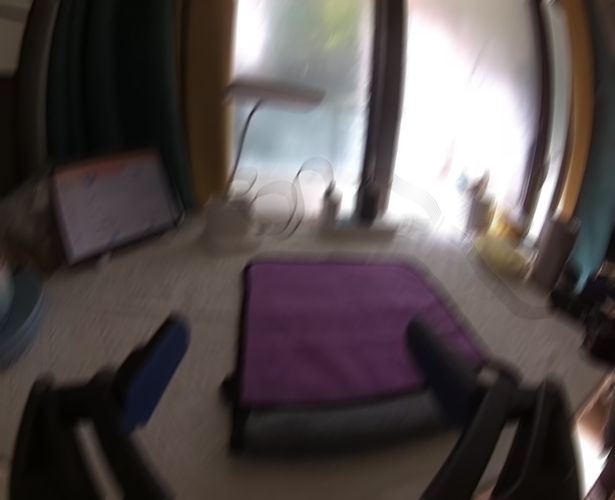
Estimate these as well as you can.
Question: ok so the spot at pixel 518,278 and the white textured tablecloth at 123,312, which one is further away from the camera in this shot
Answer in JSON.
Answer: {"estimate": "spot at pixel 518,278"}

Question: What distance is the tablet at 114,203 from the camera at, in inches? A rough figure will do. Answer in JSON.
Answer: {"estimate_in": 15}

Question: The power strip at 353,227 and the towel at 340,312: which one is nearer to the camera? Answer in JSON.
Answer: {"estimate": "towel"}

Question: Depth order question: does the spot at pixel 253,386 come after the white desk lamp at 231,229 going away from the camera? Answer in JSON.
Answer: {"estimate": false}

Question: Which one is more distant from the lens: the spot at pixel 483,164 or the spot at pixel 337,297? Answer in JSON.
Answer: {"estimate": "spot at pixel 483,164"}

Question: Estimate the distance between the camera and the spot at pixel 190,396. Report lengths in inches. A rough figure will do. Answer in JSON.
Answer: {"estimate_in": 8}

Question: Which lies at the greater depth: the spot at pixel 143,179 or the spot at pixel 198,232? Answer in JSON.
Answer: {"estimate": "spot at pixel 198,232"}

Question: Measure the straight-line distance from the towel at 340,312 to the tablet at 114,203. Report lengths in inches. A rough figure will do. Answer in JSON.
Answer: {"estimate_in": 16}

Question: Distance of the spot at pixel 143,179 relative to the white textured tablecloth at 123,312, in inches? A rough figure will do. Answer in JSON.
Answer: {"estimate_in": 11}

